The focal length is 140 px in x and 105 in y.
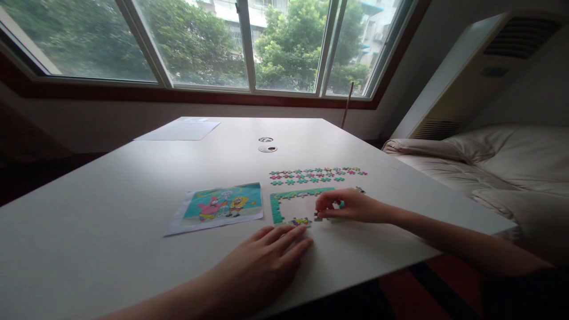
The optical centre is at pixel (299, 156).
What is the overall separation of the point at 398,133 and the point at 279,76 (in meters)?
8.78

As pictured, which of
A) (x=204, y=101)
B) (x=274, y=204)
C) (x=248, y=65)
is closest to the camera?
(x=274, y=204)

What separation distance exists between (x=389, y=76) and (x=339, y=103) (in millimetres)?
731

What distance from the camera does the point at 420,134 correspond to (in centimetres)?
157.5

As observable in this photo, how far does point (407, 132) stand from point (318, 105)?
111.6cm

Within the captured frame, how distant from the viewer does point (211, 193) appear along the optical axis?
293 millimetres

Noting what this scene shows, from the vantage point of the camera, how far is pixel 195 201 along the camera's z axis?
0.894ft

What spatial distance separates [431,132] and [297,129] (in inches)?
64.12

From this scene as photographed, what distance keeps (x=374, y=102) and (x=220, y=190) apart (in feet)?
7.20

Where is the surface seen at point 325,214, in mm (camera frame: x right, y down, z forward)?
(44, 130, 232)

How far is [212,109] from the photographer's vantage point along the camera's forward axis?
1.53 meters

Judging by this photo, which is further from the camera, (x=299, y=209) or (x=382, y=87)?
(x=382, y=87)

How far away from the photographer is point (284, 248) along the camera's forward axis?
0.572ft

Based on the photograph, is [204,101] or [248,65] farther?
[204,101]

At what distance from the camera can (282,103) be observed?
1571mm

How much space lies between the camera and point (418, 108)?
148.7cm

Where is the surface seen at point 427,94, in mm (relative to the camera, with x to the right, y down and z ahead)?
(1321, -857, 1409)

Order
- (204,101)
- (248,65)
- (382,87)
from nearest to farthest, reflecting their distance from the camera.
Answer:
(248,65) → (204,101) → (382,87)

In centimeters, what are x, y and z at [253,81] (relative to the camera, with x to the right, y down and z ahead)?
(-43.2, -94.7, 129.4)

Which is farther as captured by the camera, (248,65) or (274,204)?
(248,65)

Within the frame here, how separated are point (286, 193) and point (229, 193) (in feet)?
0.40

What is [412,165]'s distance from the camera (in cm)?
115.5

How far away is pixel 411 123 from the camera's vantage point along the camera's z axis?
5.109ft
